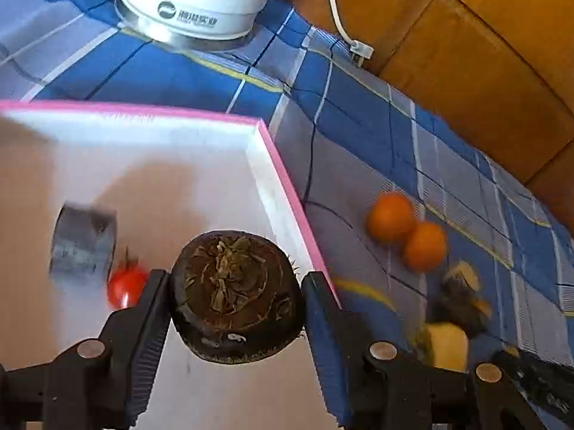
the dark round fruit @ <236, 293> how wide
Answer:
About 4.0 centimeters.
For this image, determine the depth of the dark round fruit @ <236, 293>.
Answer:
About 10.6 centimeters.
